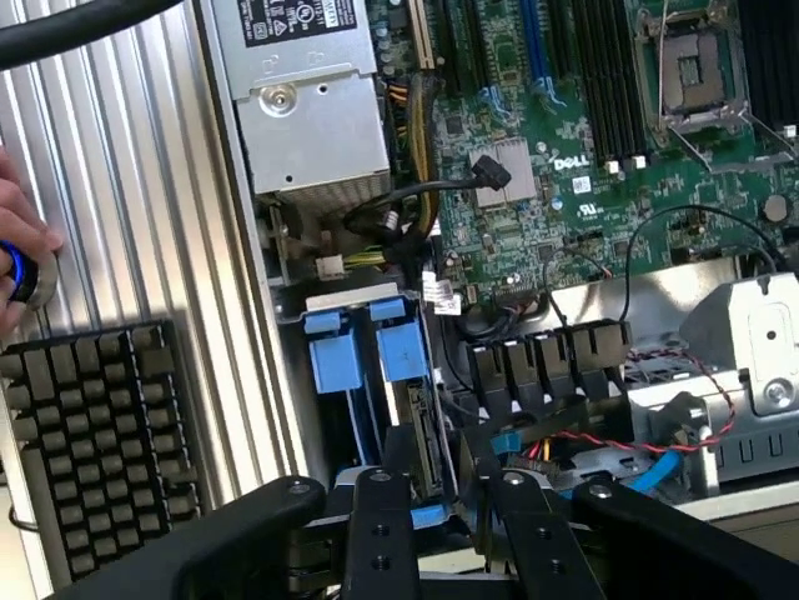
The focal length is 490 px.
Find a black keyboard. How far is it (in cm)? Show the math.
Location: (98, 405)
Edge pixels: (24, 469), (187, 431)
Size in the image = sqrt((187 - 24)^2 + (469 - 431)^2) = 167 px
True size ≈ 12.2 cm
Distance from the camera = focal length * true size / size in the image = 490 * 12.2 / 167 = 35.8 cm
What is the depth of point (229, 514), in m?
0.09
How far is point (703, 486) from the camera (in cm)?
24.3
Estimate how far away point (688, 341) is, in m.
0.35
